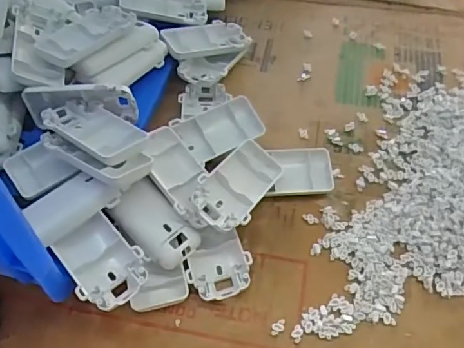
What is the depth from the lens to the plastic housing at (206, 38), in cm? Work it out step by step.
Edge pixels: (168, 50), (249, 36)
Real span across the line of sight ≈ 9.0 cm
Apparent span = √((249 - 168)² + (50 - 36)²) = 82 px
Focal length ≈ 480 px
Depth = focal length × real span / apparent span = 480 × 9.0 / 82 = 52.7 cm
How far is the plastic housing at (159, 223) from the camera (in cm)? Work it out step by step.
Edge pixels: (124, 192), (185, 258)
Real span across the line of sight ≈ 7.4 cm
Apparent span = √((185 - 124)² + (258 - 192)²) = 90 px
Depth = focal length × real span / apparent span = 480 × 7.4 / 90 = 39.5 cm
